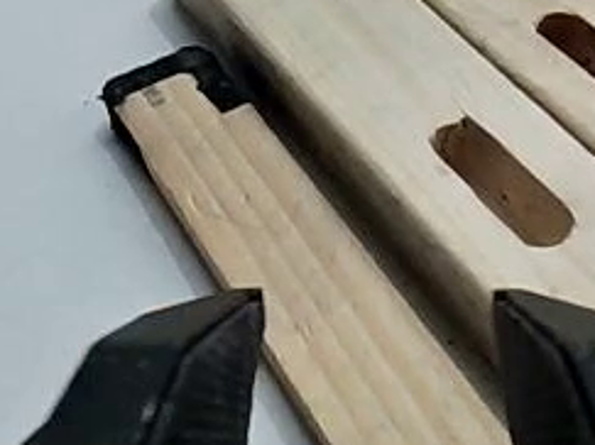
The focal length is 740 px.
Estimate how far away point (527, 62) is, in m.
0.150
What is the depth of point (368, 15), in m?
0.158
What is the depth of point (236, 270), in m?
0.138
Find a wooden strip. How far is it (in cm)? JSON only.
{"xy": [415, 441], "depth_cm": 11.9}
